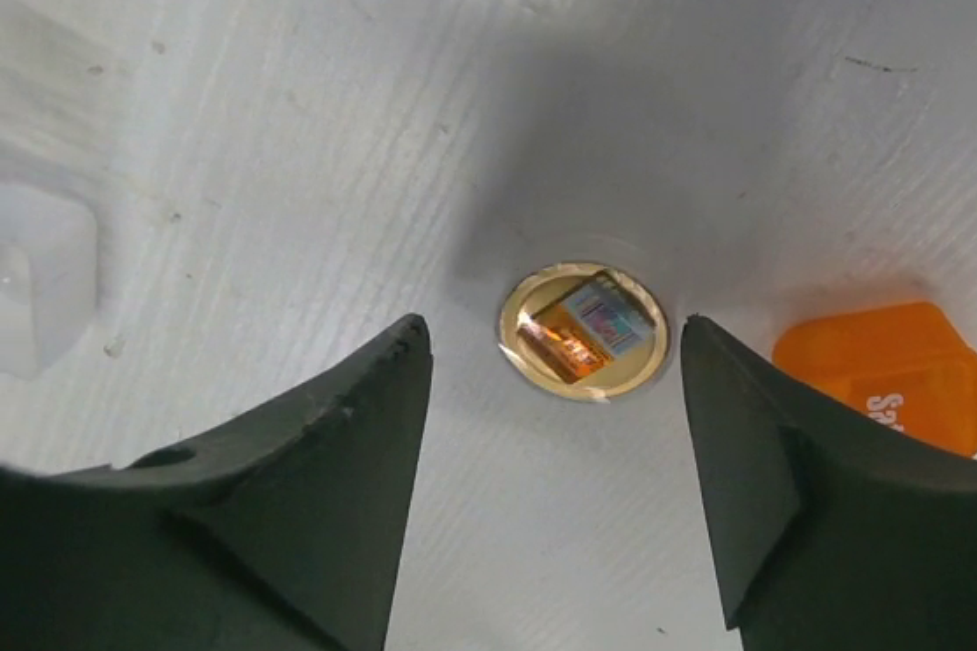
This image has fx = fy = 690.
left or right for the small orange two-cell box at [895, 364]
For the small orange two-cell box at [895, 364], it's right.
